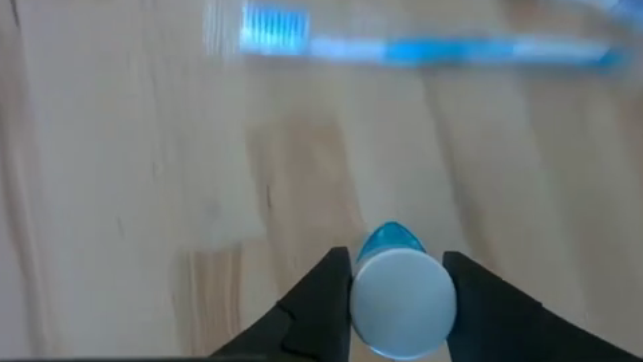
**Depth to the small blue bottle at (401, 303), please.**
Approximately 8.5 cm

**Is pixel (402, 262) or pixel (50, 233) the nearer one?**
Pixel (402, 262)

**Depth to pixel (66, 55), please.**
Approximately 20.3 cm

**What depth does the camera see pixel (206, 89) at?**
Approximately 19.9 cm

**What's the as-the-crow-flies distance from the small blue bottle at (401, 303) to pixel (402, 262)?**
Approximately 0.8 cm

**What's the distance from my viewpoint to pixel (38, 292)?**
Approximately 18.4 cm

**Camera distance of pixel (200, 130)?**
Approximately 19.6 cm

